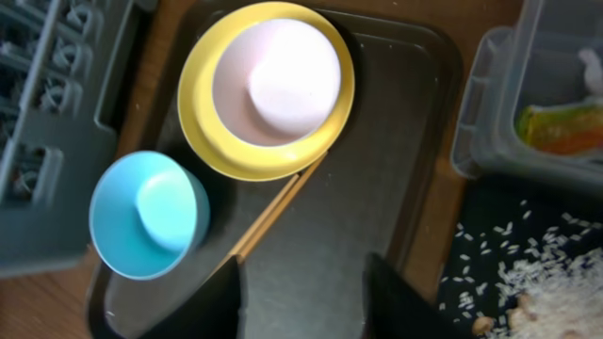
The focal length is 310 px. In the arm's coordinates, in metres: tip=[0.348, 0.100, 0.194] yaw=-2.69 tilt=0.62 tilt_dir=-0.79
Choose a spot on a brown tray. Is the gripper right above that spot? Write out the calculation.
Brown tray: at (350, 217)
Where the gripper would land: (347, 236)
Gap right in the image: about 0.004 m
Gap up in the image: about 0.019 m
Image right, in the arm's axes = (cos(yaw), sin(yaw)) = (cos(-2.69), sin(-2.69)) = (-0.900, -0.436)
Image up, in the arm's axes = (-sin(yaw), cos(yaw)) = (0.436, -0.900)
Move = gap right * image right + gap up * image up = 0.004 * (-0.900, -0.436) + 0.019 * (0.436, -0.900) = (0.005, -0.019) m
New position = tip + move = (0.348, 0.100) + (0.005, -0.019) = (0.353, 0.081) m
Length of the move = sqrt(0.005^2 + (-0.019)^2) = 0.01965 m
Lined up (within 0.02 m)? 0.01965 < 0.02, so yes
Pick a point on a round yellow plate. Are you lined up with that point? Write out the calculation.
Round yellow plate: at (252, 163)
Where the gripper would land: (347, 236)
Gap right in the image: about -0.095 m
Gap up in the image: about 0.073 m
Image right, in the arm's axes = (cos(yaw), sin(yaw)) = (cos(-2.69), sin(-2.69)) = (-0.900, -0.436)
Image up, in the arm's axes = (-sin(yaw), cos(yaw)) = (0.436, -0.900)
Move = gap right * image right + gap up * image up = -0.095 * (-0.900, -0.436) + 0.073 * (0.436, -0.900) = (0.117, -0.024) m
New position = tip + move = (0.348, 0.100) + (0.117, -0.024) = (0.465, 0.076) m
Length of the move = sqrt(0.117^2 + (-0.024)^2) = 0.119 m
Lined up (within 0.02 m)? 0.119 >= 0.02, so no
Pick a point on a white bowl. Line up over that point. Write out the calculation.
White bowl: at (277, 75)
Where the gripper would land: (347, 236)
Gap right in the image: about -0.067 m
Gap up in the image: about 0.162 m
Image right, in the arm's axes = (cos(yaw), sin(yaw)) = (cos(-2.69), sin(-2.69)) = (-0.900, -0.436)
Image up, in the arm's axes = (-sin(yaw), cos(yaw)) = (0.436, -0.900)
Move = gap right * image right + gap up * image up = -0.067 * (-0.900, -0.436) + 0.162 * (0.436, -0.900) = (0.131, -0.117) m
New position = tip + move = (0.348, 0.100) + (0.131, -0.117) = (0.479, -0.017) m
Length of the move = sqrt(0.131^2 + (-0.117)^2) = 0.176 m
Lined up already (within 0.02 m)? 0.176 >= 0.02, so no
